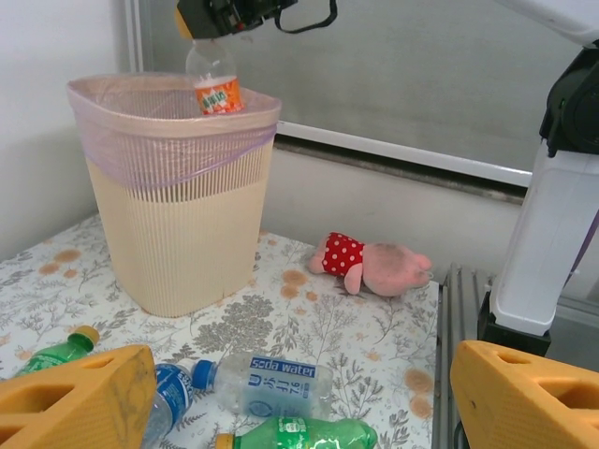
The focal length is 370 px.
Is the bin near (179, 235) to the gripper's left or to its right?

Left.

From the tips of the fingers, how far forward along the approach axis is the bin?

Approximately 350 mm.

